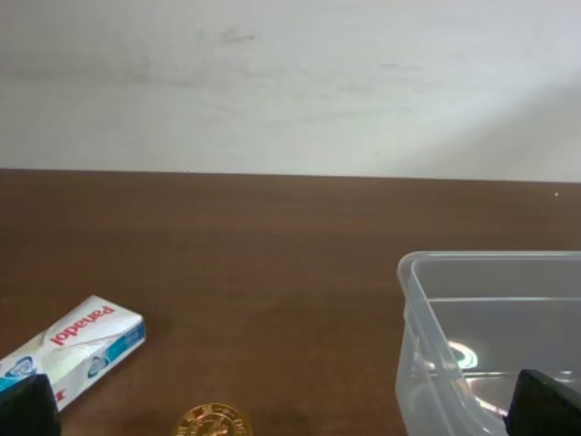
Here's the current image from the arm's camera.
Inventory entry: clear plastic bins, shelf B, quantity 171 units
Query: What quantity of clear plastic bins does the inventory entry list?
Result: The entry lists 171 units.
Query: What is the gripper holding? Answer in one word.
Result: Nothing
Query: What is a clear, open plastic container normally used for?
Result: It is used for holding or storing things.
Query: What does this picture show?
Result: A brown tabletop against a pale wall holds a small white-and-blue box with red lettering, a round gold coin-like object and a clear plastic container, with dark gripper tips at the lower corners.
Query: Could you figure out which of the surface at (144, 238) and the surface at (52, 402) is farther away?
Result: the surface at (144, 238)
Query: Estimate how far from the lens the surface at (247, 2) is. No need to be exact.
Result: approx. 55 cm
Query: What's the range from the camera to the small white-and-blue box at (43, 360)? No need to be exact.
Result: approx. 29 cm
